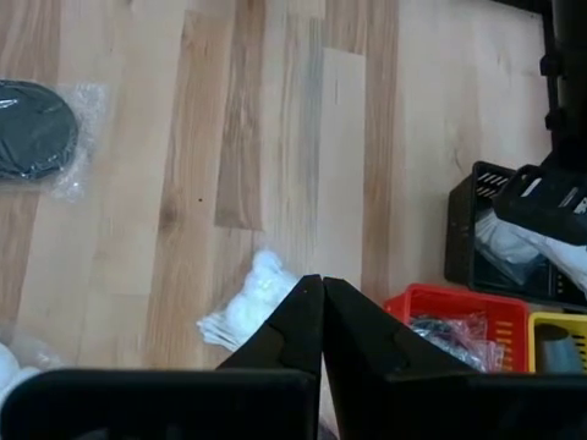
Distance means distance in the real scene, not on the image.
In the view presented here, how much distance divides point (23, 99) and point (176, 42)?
0.425 ft

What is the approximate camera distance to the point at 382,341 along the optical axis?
68 millimetres

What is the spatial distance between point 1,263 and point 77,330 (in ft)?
0.23

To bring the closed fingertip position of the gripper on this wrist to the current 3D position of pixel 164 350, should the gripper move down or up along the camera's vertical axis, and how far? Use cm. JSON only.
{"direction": "down", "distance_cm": 7.9}

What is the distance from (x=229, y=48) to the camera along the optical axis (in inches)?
13.94

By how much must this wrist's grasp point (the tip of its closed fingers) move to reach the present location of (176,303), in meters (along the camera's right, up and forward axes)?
(-0.099, -0.046, 0.195)

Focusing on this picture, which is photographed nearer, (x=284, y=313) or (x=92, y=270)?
(x=284, y=313)

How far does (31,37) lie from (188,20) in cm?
12.6

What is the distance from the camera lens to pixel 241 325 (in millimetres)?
293

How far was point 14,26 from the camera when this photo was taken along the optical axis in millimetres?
305

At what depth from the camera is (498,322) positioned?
34.3 centimetres

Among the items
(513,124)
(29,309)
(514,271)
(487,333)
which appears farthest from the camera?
(513,124)

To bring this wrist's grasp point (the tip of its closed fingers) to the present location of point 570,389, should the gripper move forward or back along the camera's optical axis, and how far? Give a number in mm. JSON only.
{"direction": "back", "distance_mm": 74}

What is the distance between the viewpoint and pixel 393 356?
6.3 centimetres

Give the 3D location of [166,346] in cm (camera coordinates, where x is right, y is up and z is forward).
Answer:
(-9.6, -9.6, 29.8)

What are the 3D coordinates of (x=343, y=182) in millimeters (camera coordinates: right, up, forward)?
(45, 34, 363)

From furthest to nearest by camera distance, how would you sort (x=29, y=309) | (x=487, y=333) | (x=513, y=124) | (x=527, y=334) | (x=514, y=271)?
(x=513, y=124), (x=514, y=271), (x=487, y=333), (x=527, y=334), (x=29, y=309)

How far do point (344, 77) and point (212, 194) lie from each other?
6.83 inches

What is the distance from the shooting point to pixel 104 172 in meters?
0.31

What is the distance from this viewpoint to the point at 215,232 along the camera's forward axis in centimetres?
32.3

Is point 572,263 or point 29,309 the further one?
point 572,263

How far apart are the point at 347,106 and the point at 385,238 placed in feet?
0.42

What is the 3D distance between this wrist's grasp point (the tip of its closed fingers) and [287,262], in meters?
0.23

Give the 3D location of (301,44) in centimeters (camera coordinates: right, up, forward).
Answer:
(0.7, 16.6, 37.5)

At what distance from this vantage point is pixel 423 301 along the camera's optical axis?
32.6 centimetres

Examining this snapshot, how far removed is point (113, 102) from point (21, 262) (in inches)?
5.52

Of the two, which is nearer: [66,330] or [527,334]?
[66,330]
